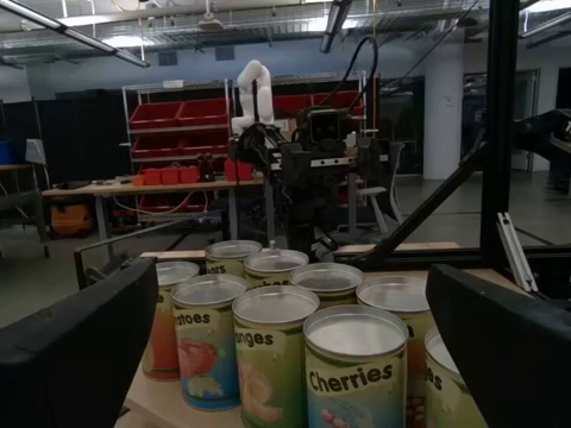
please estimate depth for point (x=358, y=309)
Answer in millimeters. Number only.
273
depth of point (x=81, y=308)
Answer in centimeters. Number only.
7.1
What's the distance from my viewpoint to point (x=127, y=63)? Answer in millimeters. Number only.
5153
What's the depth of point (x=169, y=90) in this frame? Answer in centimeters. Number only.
388.4
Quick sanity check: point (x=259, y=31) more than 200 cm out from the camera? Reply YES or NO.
YES.
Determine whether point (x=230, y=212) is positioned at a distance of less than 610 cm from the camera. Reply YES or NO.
YES.
